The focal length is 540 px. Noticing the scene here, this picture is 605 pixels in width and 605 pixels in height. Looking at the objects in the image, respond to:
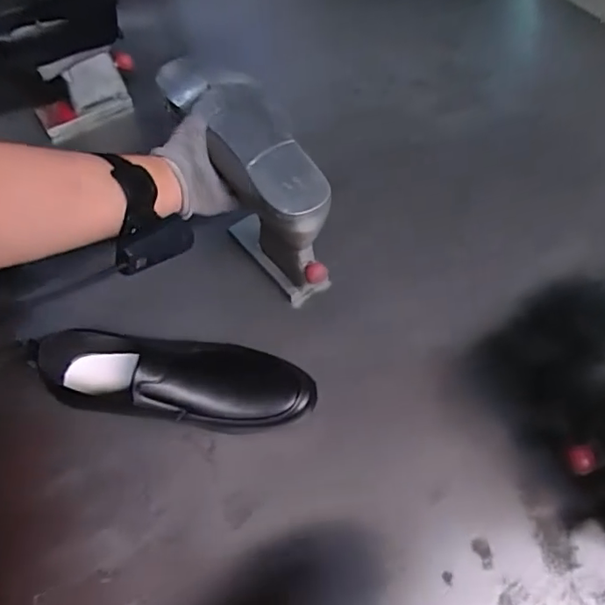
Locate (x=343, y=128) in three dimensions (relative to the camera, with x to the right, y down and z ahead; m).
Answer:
(0.067, -0.286, 0.893)

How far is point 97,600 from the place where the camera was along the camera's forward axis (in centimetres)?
50.2

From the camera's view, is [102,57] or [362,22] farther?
[362,22]

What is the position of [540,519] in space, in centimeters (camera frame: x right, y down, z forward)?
(23.3, 21.3, 53.2)

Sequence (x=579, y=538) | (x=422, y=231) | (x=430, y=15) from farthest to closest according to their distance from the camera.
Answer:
(x=430, y=15), (x=422, y=231), (x=579, y=538)

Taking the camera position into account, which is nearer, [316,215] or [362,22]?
[316,215]

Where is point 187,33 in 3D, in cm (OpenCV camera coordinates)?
(-24.7, -57.5, 116.2)

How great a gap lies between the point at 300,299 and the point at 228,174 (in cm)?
17.2

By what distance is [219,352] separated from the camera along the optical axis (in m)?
0.578

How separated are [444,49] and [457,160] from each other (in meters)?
0.238

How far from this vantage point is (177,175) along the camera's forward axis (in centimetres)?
52.8

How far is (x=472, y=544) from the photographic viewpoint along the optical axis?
51.9 cm

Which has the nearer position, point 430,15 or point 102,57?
point 102,57

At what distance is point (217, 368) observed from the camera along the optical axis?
56.0 cm

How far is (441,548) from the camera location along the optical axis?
51.5cm

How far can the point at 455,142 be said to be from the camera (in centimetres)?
89.5

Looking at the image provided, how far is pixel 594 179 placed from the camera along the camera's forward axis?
779mm

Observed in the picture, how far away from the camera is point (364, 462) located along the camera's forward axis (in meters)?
0.567

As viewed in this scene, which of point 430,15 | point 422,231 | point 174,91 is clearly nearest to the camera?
point 174,91

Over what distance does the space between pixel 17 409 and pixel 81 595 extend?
22.7cm

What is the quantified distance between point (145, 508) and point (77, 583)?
0.280ft

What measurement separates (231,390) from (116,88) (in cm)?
54.8

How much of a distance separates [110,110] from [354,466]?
0.660 meters
